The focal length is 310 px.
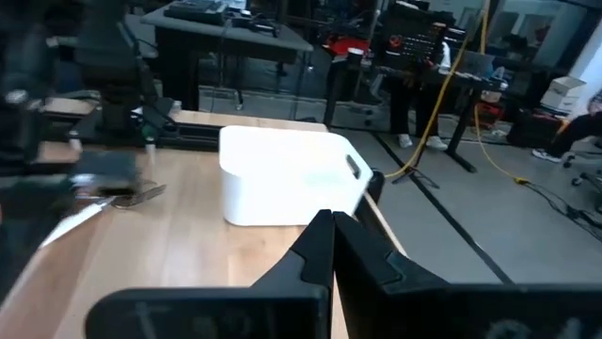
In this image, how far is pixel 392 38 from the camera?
6.506ft

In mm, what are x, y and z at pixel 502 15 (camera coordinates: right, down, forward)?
(2594, -2038, 3988)

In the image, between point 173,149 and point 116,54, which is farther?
point 173,149

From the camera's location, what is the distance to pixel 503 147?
361.9 cm

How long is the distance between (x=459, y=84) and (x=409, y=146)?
0.831m

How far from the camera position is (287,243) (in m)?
0.379

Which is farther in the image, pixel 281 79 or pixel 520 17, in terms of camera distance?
pixel 520 17

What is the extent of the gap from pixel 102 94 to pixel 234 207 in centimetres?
29.2

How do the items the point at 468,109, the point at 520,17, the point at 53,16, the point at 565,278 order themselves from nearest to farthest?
1. the point at 53,16
2. the point at 565,278
3. the point at 468,109
4. the point at 520,17

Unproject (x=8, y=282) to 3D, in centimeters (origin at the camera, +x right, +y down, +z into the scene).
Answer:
(-18.1, 6.9, 18.4)

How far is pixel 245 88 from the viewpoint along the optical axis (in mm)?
3604

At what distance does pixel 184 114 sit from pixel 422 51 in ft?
6.306

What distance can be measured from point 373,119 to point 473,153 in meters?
1.124

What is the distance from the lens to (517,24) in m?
4.050

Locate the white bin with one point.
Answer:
[287,176]

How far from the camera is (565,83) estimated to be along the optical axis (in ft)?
13.717

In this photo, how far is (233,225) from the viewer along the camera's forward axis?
1.272ft

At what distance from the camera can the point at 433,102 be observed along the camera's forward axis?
2771 mm
